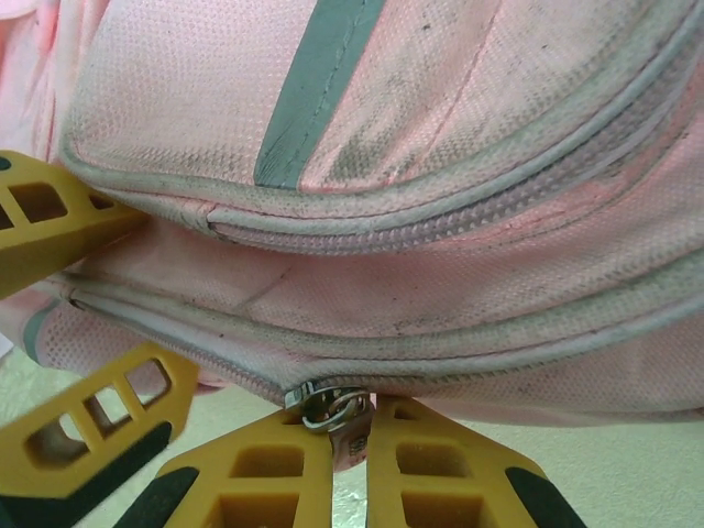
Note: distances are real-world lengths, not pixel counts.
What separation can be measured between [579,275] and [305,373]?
52 millimetres

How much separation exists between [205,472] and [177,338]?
0.04m

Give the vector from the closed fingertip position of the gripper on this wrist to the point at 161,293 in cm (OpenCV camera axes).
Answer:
(-4.4, -2.9, 0.3)

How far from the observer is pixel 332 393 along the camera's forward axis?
8.4cm

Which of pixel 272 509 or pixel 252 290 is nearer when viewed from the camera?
pixel 272 509

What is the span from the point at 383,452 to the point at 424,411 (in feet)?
0.06

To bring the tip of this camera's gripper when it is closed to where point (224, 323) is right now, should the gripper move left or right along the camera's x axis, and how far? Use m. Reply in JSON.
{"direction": "left", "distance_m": 0.028}

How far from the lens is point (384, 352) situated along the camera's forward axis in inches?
3.18

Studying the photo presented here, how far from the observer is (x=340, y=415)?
0.261 feet

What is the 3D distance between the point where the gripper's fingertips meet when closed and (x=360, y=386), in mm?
16

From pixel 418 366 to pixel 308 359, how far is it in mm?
22

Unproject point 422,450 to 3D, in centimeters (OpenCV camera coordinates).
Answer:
(1.1, 3.1, 7.1)

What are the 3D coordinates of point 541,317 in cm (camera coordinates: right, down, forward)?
(3.2, 0.9, 7.3)

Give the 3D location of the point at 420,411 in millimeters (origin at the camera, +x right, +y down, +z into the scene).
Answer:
(13, 29, 82)

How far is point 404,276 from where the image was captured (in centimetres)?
8.2

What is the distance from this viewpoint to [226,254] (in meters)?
0.09

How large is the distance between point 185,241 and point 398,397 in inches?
2.27

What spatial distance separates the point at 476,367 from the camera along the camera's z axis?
0.08 metres

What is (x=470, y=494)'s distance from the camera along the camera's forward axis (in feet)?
0.19

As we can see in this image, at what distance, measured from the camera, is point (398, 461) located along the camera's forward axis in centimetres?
7.2

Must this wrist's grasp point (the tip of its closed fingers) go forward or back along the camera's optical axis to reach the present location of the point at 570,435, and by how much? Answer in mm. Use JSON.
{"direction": "forward", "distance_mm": 63}

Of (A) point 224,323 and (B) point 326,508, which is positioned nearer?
(B) point 326,508

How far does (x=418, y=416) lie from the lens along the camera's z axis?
81 millimetres

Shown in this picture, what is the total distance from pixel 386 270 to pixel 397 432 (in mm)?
29

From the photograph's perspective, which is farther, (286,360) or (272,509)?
(286,360)
